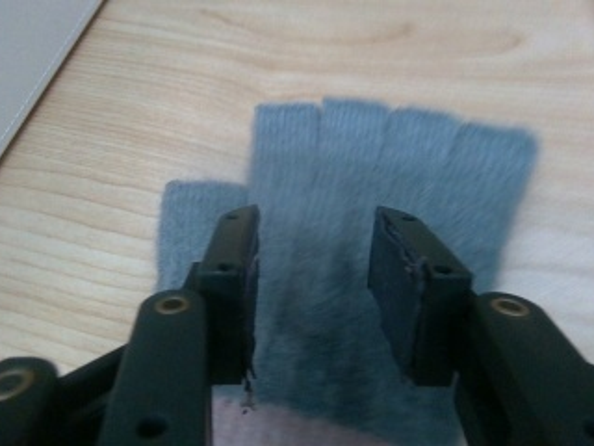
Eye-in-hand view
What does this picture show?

A robot gripper's two dark jaws are held over a blue-grey knit fingerless glove lying on a light wood-grain surface.

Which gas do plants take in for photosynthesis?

Carbon dioxide

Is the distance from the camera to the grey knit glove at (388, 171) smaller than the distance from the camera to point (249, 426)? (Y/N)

N

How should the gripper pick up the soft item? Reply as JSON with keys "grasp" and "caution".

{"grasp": "pinch a fold of the fabric between the jaws and lift", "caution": "avoid snagging the knit or pressing hard into the table"}

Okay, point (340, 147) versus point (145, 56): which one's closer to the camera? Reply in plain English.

The closer one is point (340, 147).

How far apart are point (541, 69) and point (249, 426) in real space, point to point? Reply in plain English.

My estimate is 16.1 centimetres.

